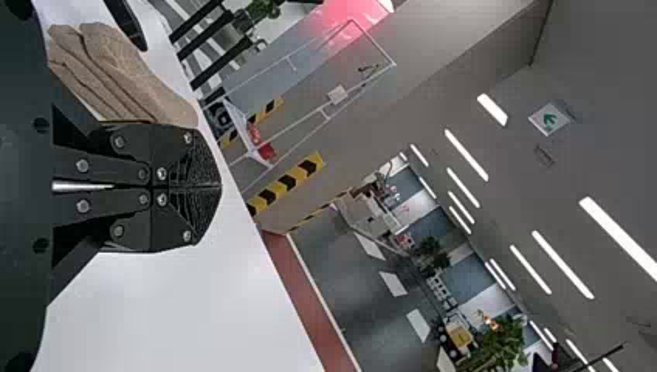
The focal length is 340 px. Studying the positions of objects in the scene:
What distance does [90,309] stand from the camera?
28.5cm

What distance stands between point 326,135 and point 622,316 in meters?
5.198

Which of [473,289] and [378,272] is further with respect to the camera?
[473,289]

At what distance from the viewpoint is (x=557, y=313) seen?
804.3cm

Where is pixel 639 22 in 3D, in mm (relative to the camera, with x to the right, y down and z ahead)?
(1685, -894, 1849)

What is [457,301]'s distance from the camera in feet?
45.377

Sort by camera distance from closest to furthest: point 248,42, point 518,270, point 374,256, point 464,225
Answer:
point 248,42
point 374,256
point 518,270
point 464,225

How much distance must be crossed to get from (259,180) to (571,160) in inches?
120.24

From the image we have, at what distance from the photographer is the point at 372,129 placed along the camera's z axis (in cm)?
247.1

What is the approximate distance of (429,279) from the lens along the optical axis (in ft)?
46.387

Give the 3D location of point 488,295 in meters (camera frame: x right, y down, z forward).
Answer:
(6.303, 4.494, 13.578)

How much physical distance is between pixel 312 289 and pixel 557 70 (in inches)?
109.40

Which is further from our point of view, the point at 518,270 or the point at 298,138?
the point at 518,270

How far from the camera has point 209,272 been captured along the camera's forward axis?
45.5 centimetres

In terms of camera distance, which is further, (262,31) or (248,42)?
(262,31)

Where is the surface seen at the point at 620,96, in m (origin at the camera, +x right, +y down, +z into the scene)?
(1.960, -0.599, 2.277)

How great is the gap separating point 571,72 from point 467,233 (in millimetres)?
10917

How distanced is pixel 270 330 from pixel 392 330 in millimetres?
4733

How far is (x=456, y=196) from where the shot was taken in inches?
393.13

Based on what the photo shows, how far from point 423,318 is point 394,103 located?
22.529 feet

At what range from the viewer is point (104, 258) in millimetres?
330

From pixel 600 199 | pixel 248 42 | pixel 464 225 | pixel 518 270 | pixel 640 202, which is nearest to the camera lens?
pixel 248 42

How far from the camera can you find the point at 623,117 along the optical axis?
7.782ft
